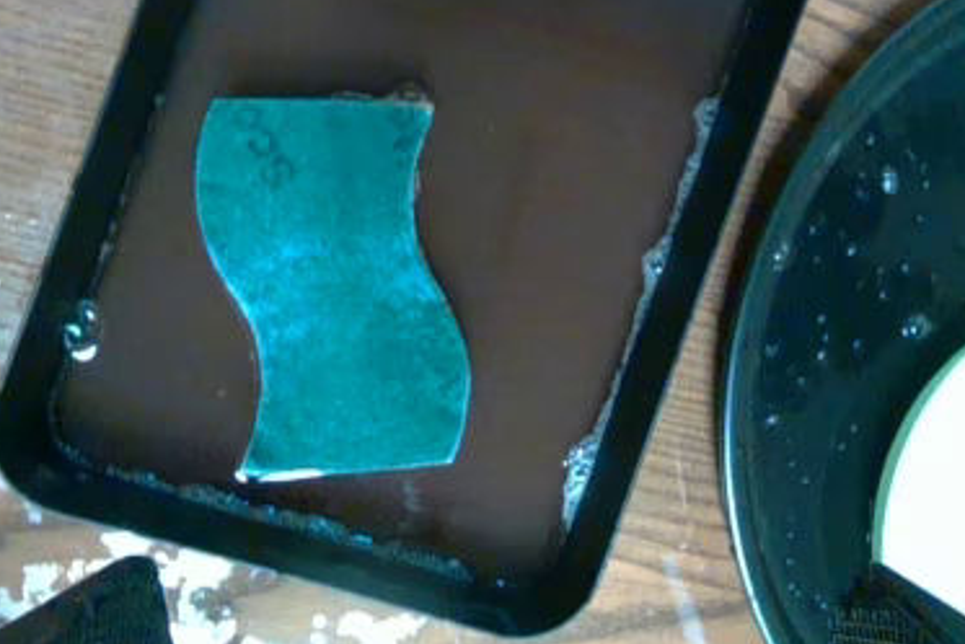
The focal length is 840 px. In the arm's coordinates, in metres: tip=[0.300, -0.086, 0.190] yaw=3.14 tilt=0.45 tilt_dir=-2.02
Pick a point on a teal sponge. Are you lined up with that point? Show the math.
Teal sponge: at (329, 283)
Where the gripper would land: (385, 379)
Error right in the picture: about -0.018 m
Error up in the picture: about 0.032 m
Picture right, in the arm's axes = (cos(yaw), sin(yaw)) = (cos(3.14), sin(3.14)) = (-1.000, 0.002)
Picture up, in the arm's axes = (-sin(yaw), cos(yaw)) = (-0.002, -1.000)
Move = error right * picture right + error up * picture up = -0.018 * (-1.000, 0.002) + 0.032 * (-0.002, -1.000) = (0.018, -0.032) m
Goal = tip + move = (0.300, -0.086) + (0.018, -0.032) = (0.318, -0.118) m
Distance to move = sqrt(0.018^2 + (-0.032)^2) = 0.037 m
Lined up (within 0.02 m)? 0.037 >= 0.02, so no
